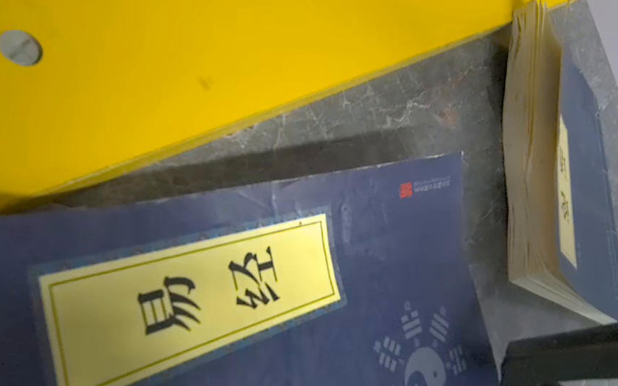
Operator: Find the depth of the spot at pixel <307, 72>. Give it in metres. No need to be exact.
Robot: 0.20 m
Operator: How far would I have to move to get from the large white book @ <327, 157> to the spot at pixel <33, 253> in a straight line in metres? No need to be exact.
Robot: Not in this picture
Operator: Can the camera see the yellow title label right now? Return a boolean.
Robot: True
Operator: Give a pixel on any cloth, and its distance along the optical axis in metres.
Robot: Not in the image
